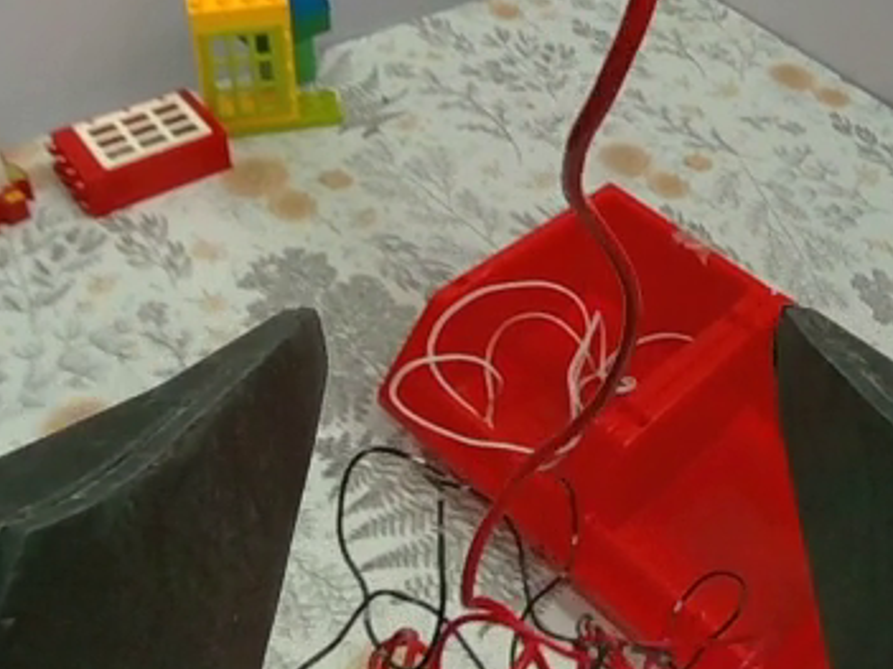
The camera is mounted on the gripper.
| the red tray near <683, 479> side relative to gripper (left/right) | right |
| range to the red tray near <683, 479> (centimeters) | 53 |
